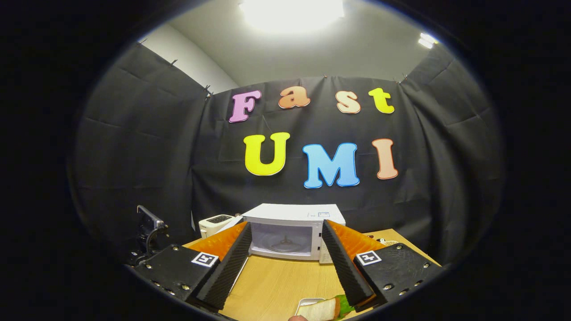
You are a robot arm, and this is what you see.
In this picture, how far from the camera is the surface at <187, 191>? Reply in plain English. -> About 0.906 metres.
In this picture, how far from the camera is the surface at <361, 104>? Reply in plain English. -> About 0.880 metres.
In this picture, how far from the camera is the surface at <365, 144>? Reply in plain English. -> About 0.826 metres.
